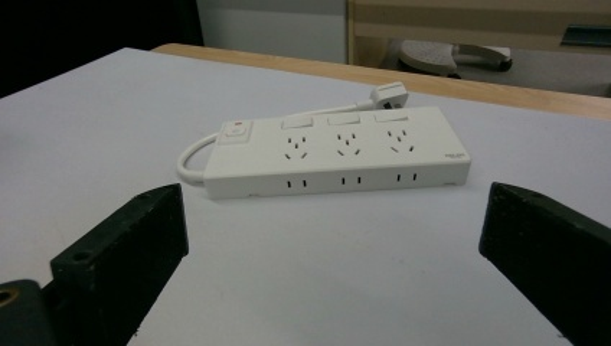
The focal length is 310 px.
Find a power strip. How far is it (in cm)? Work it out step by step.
Position in the image: (394, 147)
Endpoints: (209, 159), (461, 145)
Size in pixels = √((461 − 209)² + (159 − 145)²) = 252 px
True size ≈ 20.9 cm
Depth = focal length × true size ÷ size in pixels = 310 × 20.9 ÷ 252 = 25.7 cm
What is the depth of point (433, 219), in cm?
22.9
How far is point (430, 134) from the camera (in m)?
0.266
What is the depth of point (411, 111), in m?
0.295
